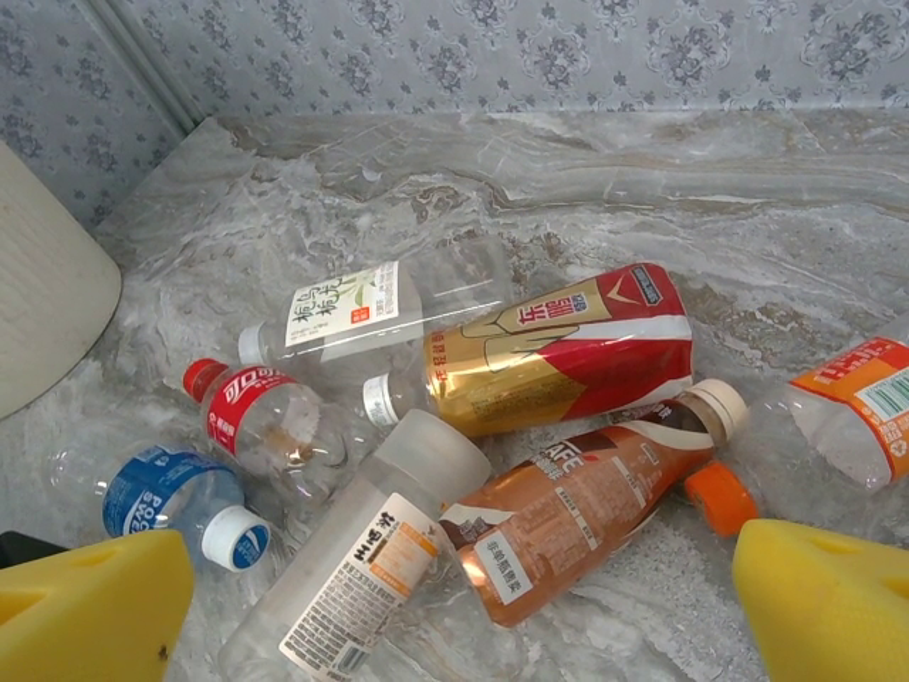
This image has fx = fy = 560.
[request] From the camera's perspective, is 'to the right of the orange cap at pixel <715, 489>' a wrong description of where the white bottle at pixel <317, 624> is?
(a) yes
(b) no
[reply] (a)
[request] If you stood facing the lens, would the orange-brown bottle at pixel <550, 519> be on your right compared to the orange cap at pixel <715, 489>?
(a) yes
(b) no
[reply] (a)
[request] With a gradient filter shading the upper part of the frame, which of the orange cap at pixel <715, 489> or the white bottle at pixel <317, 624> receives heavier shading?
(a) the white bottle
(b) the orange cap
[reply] (b)
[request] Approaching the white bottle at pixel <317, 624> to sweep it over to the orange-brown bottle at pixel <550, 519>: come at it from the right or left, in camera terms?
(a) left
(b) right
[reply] (a)
